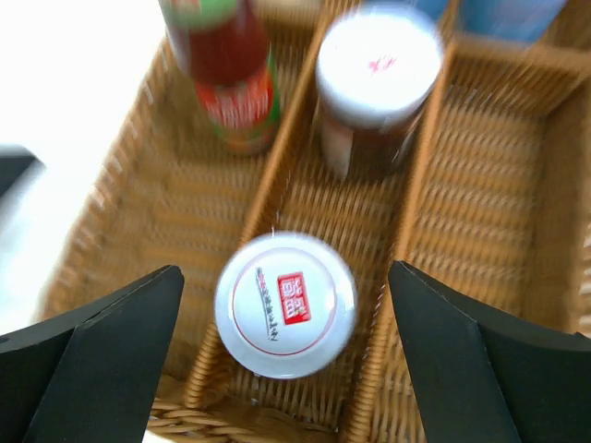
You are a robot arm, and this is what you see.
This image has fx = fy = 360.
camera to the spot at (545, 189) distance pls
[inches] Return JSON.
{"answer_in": 9.5}
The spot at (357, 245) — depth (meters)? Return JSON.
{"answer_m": 0.256}
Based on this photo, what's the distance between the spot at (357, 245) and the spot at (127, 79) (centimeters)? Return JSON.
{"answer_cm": 25.0}
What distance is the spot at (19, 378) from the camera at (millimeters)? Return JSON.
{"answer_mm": 62}
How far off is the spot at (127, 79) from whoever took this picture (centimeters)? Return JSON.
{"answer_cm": 32.1}
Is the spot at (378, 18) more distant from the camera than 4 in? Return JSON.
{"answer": true}
